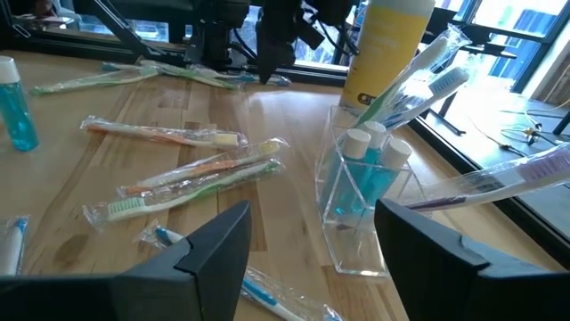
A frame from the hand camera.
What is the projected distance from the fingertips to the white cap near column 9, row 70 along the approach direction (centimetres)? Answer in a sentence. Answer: Counting only the direction the gripper points, the white cap near column 9, row 70 is ahead of the jaw tips by 18 centimetres.
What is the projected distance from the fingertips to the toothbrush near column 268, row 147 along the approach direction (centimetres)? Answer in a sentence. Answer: Counting only the direction the gripper points, the toothbrush near column 268, row 147 is ahead of the jaw tips by 26 centimetres.
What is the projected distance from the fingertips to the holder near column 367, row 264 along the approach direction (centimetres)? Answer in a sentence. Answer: Counting only the direction the gripper points, the holder near column 367, row 264 is ahead of the jaw tips by 12 centimetres.
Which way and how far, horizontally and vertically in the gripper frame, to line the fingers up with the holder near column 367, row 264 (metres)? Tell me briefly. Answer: You'd move 0.06 metres to the right and 0.13 metres down.
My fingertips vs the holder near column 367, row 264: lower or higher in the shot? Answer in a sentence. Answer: The fingertips are higher in the shot.
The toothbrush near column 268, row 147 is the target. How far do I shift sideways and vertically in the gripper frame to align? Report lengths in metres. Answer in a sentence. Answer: Move the gripper 0.04 metres to the left and 0.06 metres down.
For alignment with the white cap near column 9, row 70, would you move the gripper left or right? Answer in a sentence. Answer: The side of the gripper that the white cap near column 9, row 70 is on is the left.
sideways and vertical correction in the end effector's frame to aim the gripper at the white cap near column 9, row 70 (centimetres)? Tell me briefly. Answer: It's 27 centimetres to the left and 4 centimetres up.
